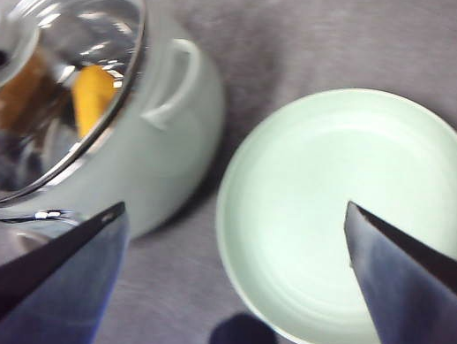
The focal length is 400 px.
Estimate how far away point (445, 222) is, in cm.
28.0
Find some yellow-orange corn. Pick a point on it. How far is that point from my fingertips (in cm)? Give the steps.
Where the fingertips would meet: at (236, 212), depth ≈ 13.4 cm
Yellow-orange corn: at (91, 96), depth ≈ 39.6 cm
Ahead = object depth − fingertip depth = 39.6 − 13.4 = 26.2 cm
Right of the fingertips ≈ -14.5 cm
Down from the fingertips ≈ -6.4 cm
Straight-line distance = √(ahead² + right² + down²) = √(26.2² + (-14.5)² + (-6.4)²) = 30.6 cm
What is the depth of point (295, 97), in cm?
39.3
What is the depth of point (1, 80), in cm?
31.4
